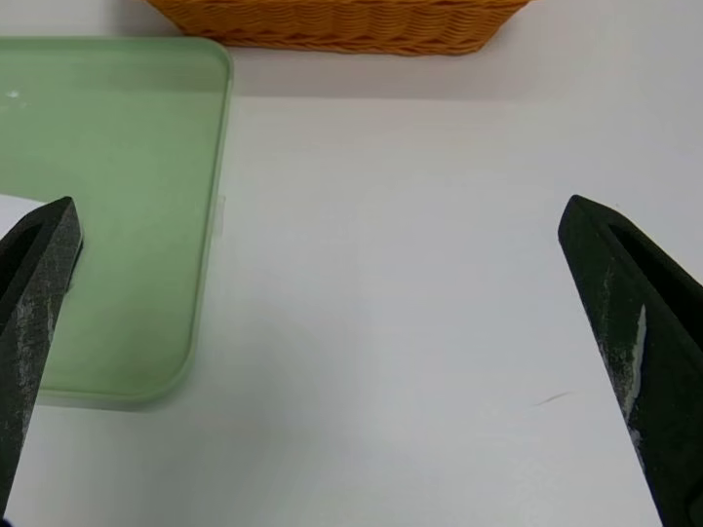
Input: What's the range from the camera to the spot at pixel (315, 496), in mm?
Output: 331 mm
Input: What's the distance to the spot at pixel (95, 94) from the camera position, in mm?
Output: 435 mm
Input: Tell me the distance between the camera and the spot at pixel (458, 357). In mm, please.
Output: 368 mm
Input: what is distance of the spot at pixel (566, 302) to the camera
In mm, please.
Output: 385 mm
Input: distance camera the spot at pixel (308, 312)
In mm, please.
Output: 375 mm
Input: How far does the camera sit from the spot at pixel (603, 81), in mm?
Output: 457 mm
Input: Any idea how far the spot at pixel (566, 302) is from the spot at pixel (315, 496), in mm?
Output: 180 mm
